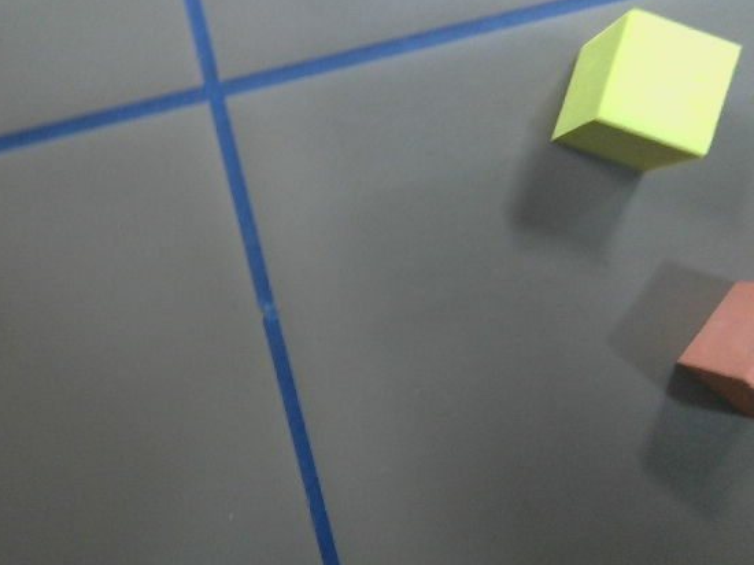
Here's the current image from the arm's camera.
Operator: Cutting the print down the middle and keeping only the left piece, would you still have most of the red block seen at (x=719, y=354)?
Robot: No.
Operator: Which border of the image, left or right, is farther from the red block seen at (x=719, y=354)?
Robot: Left.
